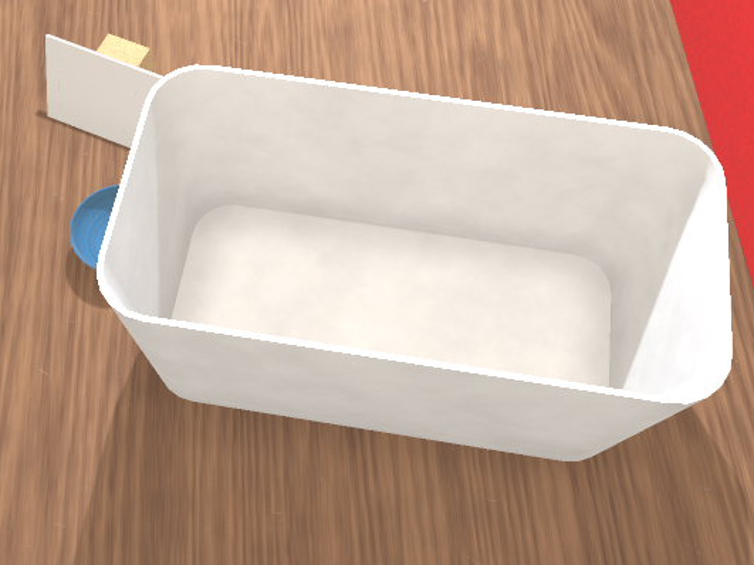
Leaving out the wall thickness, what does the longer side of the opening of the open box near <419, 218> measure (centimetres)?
roughly 37.5 centimetres
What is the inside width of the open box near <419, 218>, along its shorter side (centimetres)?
roughly 18.4 centimetres
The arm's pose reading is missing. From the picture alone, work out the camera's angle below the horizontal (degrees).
roughly 65 deg
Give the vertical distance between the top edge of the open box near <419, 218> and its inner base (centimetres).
roughly 17.7 centimetres
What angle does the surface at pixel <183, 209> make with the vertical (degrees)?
roughly 0 deg
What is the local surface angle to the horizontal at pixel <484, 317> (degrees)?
roughly 0 deg
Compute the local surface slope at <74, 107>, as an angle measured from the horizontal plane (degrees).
roughly 58 deg
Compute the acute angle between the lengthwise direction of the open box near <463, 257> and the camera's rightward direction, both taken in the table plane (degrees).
roughly 7 deg
